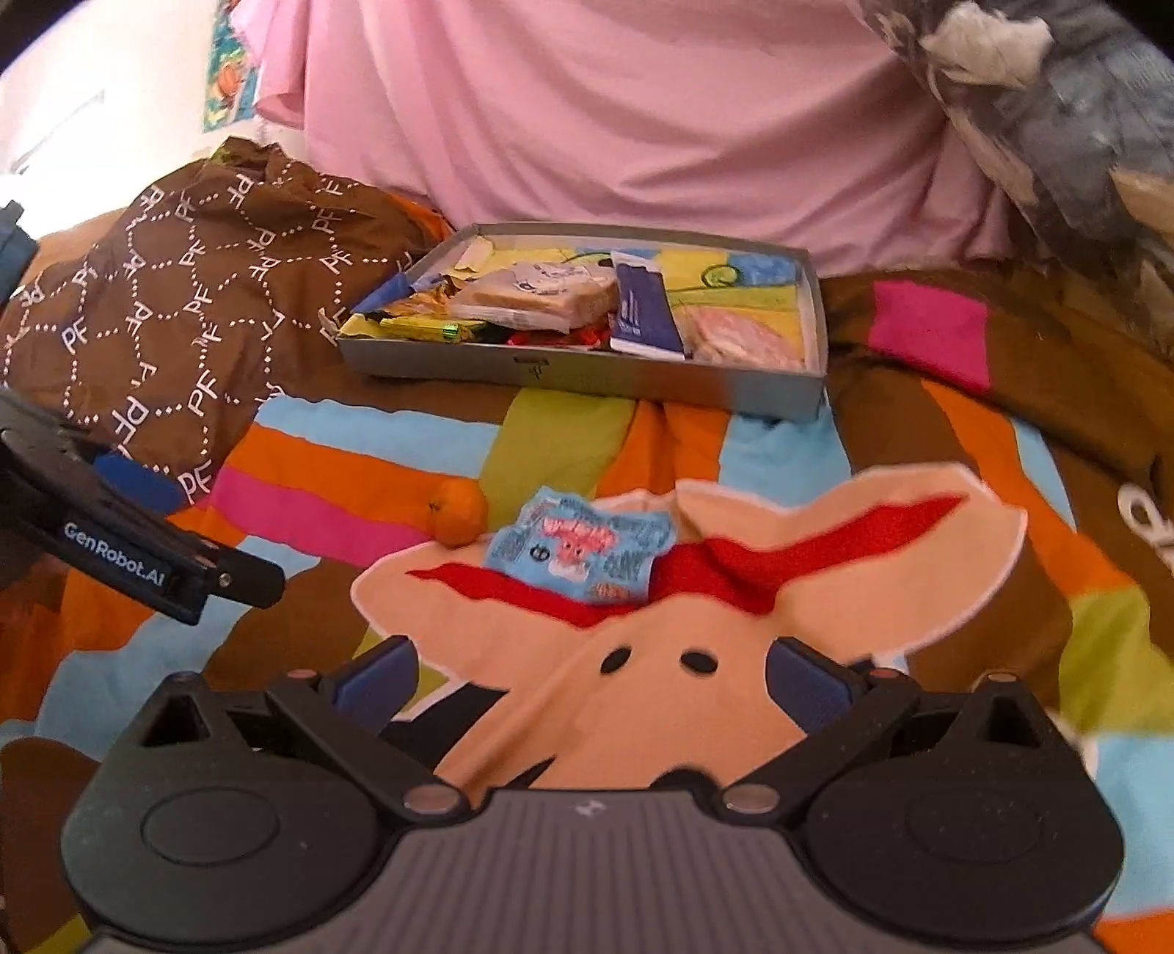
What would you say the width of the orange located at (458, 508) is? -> The breadth of the orange located at (458, 508) is about 0.032 m.
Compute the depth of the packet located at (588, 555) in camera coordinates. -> From where the picture was taken, the packet located at (588, 555) is about 0.259 m away.
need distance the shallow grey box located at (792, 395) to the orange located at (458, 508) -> The real-world distance between the shallow grey box located at (792, 395) and the orange located at (458, 508) is approximately 0.197 m.
